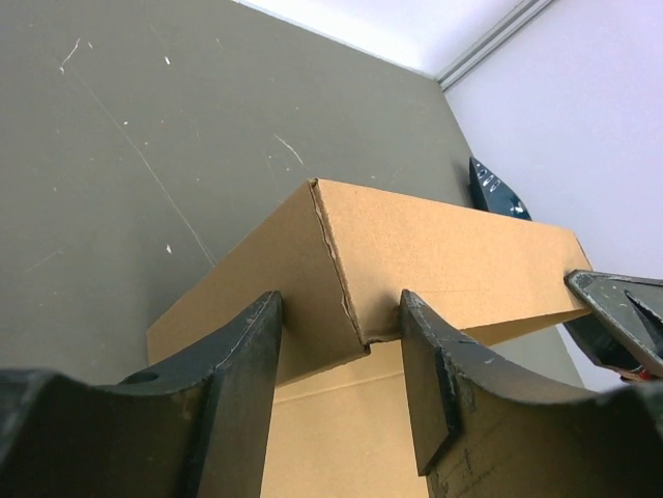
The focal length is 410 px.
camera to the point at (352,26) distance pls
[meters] I'd estimate 0.600 meters.
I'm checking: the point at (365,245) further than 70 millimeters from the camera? Yes.
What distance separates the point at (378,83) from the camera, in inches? That's 24.0 inches.
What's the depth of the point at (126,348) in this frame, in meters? I'd say 0.245 meters.
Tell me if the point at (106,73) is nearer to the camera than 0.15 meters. No.
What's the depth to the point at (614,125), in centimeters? The point at (614,125) sits about 62.0 centimeters away.
